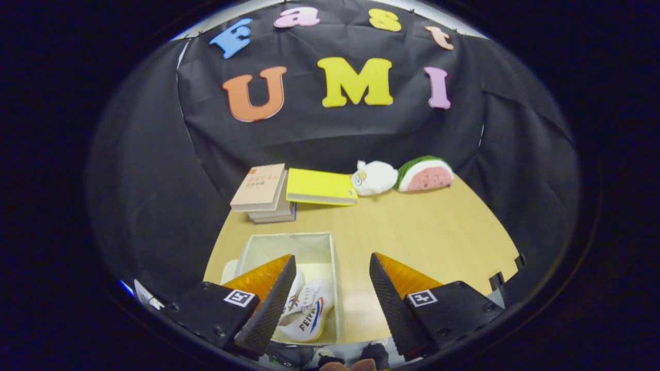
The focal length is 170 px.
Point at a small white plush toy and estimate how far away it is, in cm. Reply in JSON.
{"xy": [374, 178], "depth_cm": 60.4}
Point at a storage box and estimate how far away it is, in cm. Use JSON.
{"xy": [310, 246], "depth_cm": 36.6}
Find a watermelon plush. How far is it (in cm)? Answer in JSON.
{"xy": [425, 173], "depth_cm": 57.9}
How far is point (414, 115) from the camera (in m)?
0.698
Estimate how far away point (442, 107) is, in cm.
67.0
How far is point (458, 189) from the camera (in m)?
0.617
